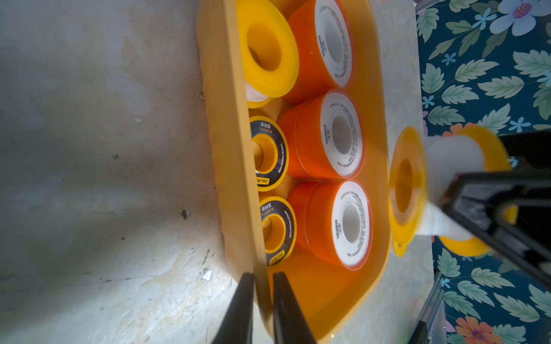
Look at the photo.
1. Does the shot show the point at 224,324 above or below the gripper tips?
below
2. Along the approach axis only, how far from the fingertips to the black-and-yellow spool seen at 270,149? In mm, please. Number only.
74
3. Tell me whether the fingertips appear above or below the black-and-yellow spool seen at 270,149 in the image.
below
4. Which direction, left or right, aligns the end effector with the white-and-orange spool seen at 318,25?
right
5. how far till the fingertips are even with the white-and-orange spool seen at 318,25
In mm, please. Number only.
112
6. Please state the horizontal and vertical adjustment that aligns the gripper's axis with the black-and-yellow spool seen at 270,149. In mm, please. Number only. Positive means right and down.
(+3, -37)
